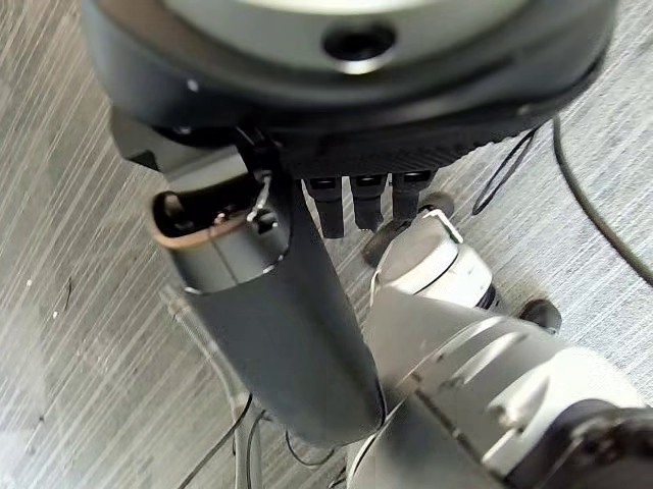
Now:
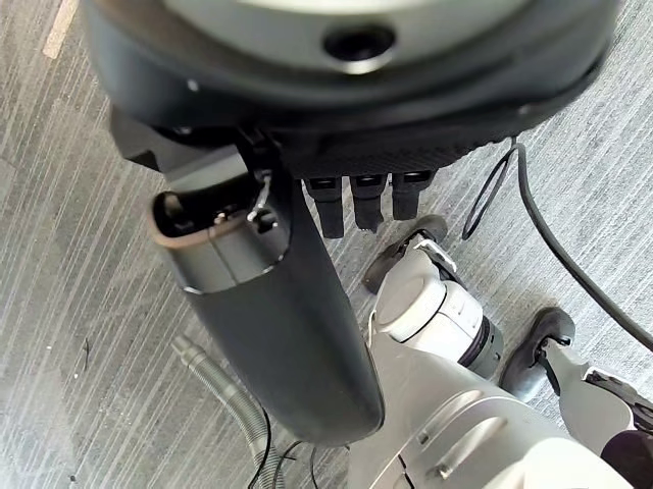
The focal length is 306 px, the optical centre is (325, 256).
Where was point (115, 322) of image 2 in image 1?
[102, 264]
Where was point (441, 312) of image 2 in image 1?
[451, 270]
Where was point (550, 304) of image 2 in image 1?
[541, 296]
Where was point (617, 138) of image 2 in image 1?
[635, 139]
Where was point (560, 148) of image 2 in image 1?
[579, 142]
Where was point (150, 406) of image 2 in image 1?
[129, 355]
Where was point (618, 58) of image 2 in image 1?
[648, 59]
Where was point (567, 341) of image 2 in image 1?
[553, 332]
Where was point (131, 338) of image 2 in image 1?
[116, 283]
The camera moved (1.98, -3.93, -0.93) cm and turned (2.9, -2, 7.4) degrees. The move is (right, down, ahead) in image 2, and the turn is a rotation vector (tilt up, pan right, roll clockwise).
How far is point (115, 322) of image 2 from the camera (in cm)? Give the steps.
Same point in image 1: (102, 264)
Lens distortion: small
Without the rotation = (102, 264) rotated by (-2.9, 2, -7.4) degrees = (121, 307)
Parallax in y = 307 - 322 = -15 px
Pixels from centre = 307 - 256 = 51 px
Depth = (focal length * move down - pixels from centre * move ahead) / parallax = (306 * (-3.93) - 51 * (-0.93)) / (-15) = (-1202.58 - (-47.43)) / (-15) = -1155.15 / (-15) = 77.0 cm
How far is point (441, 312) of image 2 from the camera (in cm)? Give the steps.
Same point in image 1: (451, 270)
Lens distortion: small
Without the rotation = (451, 270) rotated by (-2.9, 2, -7.4) degrees = (466, 268)
Parallax in y = 268 - 312 = -44 px
Pixels from centre = 268 - 256 = 12 px
Depth = (focal length * move down - pixels from centre * move ahead) / parallax = (306 * (-3.93) - 12 * (-0.93)) / (-44) = (-1202.58 - (-11.16)) / (-44) = -1191.42 / (-44) = 27.1 cm
